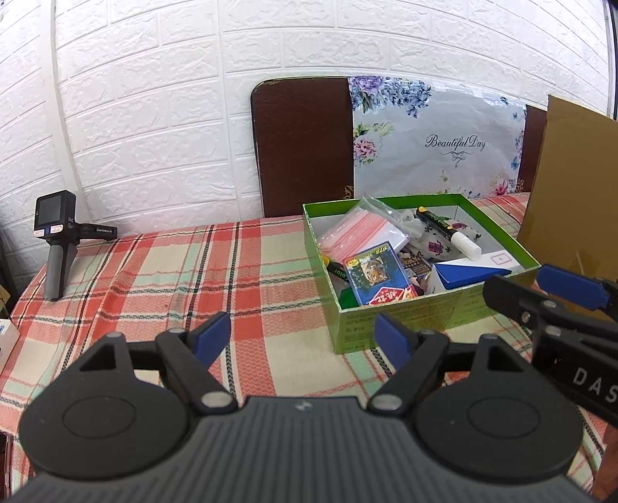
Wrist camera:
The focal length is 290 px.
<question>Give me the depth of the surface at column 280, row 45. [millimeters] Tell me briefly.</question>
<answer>The surface at column 280, row 45 sits about 390 mm away.</answer>
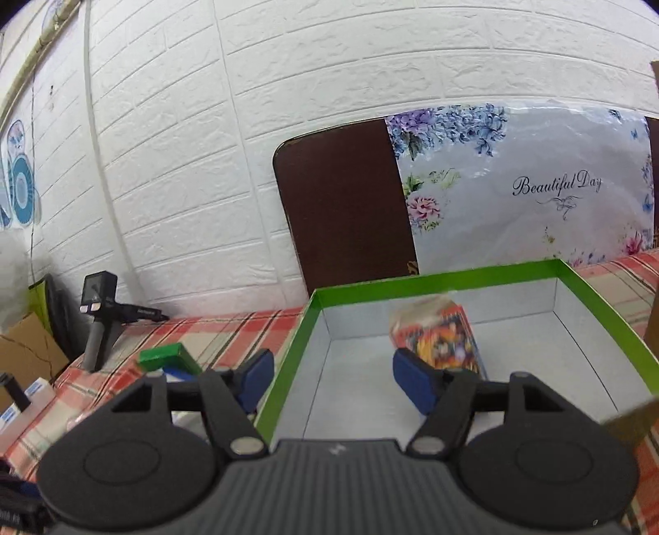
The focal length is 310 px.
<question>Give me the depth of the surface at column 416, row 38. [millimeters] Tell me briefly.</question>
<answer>The surface at column 416, row 38 sits about 311 mm away.</answer>
